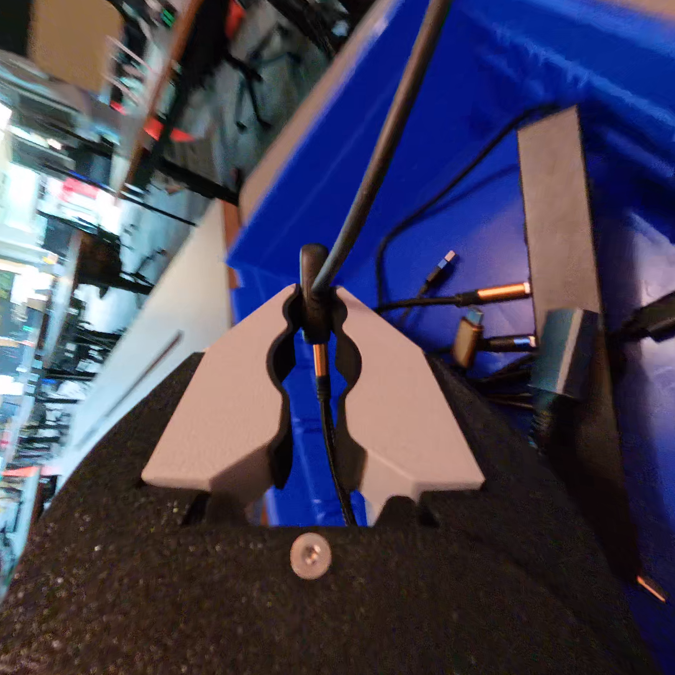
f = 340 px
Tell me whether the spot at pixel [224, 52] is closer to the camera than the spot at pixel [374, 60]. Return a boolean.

false

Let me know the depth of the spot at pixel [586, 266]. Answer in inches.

5.1 inches or so.

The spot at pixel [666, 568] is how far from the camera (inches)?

Its depth is about 5.9 inches.

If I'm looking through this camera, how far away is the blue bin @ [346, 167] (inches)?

I'd estimate 8.9 inches.

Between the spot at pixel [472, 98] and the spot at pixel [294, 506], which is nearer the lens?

The spot at pixel [294, 506] is closest.

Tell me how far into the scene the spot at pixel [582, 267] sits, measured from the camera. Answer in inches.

Around 5.1 inches.

